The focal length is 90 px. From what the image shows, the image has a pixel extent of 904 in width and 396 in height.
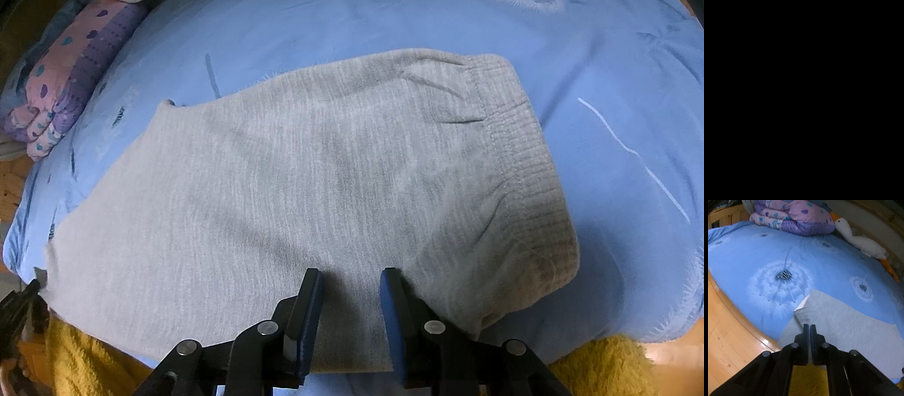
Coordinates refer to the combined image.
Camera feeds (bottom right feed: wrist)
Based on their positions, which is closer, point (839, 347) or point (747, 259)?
point (839, 347)

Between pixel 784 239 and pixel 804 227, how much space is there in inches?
5.82

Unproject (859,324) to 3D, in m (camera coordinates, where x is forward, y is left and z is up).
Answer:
(0.201, -0.137, -0.066)

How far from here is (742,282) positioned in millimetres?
194

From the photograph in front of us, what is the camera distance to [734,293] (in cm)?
17.4

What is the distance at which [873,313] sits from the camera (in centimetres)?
25.6

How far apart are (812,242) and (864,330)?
1.589 ft

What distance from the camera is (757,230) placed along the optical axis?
44.5 cm

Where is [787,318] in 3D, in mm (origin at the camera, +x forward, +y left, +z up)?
(168, 34, -38)

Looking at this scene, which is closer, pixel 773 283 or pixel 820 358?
pixel 820 358

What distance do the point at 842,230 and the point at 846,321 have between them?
33.52 inches

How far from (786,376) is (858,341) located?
0.194m

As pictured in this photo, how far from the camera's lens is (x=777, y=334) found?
0.489 feet

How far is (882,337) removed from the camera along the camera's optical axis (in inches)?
7.56

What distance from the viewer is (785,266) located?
0.266 metres

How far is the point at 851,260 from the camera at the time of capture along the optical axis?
450mm

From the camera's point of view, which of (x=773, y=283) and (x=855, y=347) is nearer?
(x=855, y=347)
